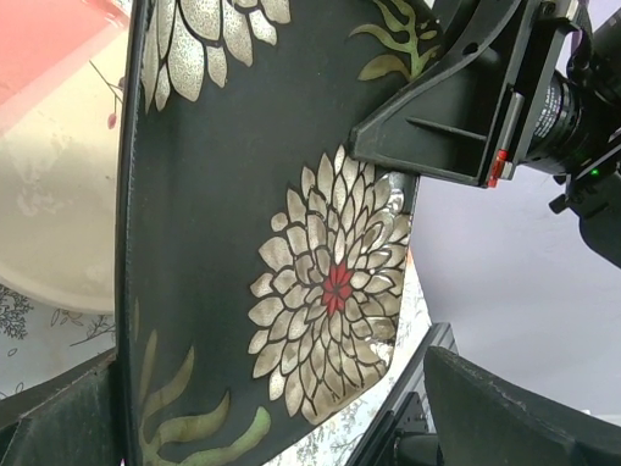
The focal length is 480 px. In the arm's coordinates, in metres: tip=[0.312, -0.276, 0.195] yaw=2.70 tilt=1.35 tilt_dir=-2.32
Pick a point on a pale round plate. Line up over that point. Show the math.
Pale round plate: at (12, 92)
Spot straight below the gripper: (221, 363)
Error right in the picture ≈ -0.035 m
Error up in the picture ≈ 0.161 m
Picture right, in the arm's axes = (cos(yaw), sin(yaw)) = (cos(2.70), sin(2.70)) = (-0.904, 0.427)
Picture up, in the arm's axes = (-sin(yaw), cos(yaw)) = (-0.427, -0.904)
Move = error right × picture right + error up × picture up = -0.035 × (-0.904, 0.427) + 0.161 × (-0.427, -0.904) = (-0.037, -0.160) m
Target = tip + move = (0.312, -0.276) + (-0.037, -0.160) = (0.275, -0.436) m
Distance to move = √((-0.037)² + (-0.160)²) = 0.164 m
Lined up to begin with (within 0.02 m)? 0.164 ≥ 0.02, so no
